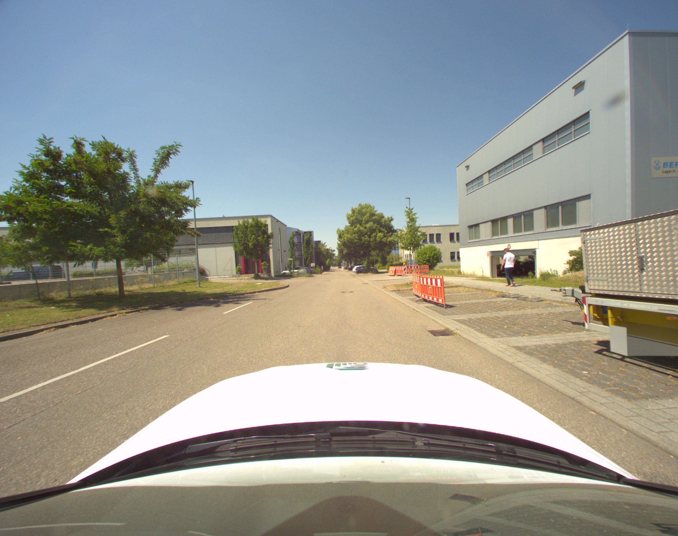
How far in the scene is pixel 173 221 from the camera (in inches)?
436

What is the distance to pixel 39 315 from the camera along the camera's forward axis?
8.50m

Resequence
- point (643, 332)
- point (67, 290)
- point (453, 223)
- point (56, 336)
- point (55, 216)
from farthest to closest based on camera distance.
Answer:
point (453, 223) → point (67, 290) → point (55, 216) → point (56, 336) → point (643, 332)

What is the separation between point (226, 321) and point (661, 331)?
30.6 feet

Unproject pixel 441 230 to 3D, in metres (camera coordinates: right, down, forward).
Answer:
(17.57, -6.45, 45.73)

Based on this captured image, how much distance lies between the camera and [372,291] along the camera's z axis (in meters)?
15.8

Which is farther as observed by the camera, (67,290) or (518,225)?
(518,225)

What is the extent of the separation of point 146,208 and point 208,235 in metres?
31.8

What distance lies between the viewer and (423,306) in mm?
9336

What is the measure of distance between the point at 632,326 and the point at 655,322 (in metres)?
0.39

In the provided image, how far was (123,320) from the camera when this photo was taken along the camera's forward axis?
8.61m

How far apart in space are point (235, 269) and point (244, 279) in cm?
458

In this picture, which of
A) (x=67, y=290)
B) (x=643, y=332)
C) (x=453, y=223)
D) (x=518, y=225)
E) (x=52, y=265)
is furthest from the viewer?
(x=453, y=223)

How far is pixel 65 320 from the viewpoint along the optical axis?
7.81 metres

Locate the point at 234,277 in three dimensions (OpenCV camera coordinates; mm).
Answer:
(-16620, 1609, 38530)

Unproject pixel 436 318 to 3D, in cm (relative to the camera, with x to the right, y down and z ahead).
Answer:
(264, 145, 723)

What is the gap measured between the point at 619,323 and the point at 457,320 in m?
3.25

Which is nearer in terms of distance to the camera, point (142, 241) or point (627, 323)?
point (627, 323)

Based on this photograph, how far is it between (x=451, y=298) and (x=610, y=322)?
22.7 ft

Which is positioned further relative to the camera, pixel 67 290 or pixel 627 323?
pixel 67 290

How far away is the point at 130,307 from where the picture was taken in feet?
34.6

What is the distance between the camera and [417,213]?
1691cm

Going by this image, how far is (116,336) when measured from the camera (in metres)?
6.46
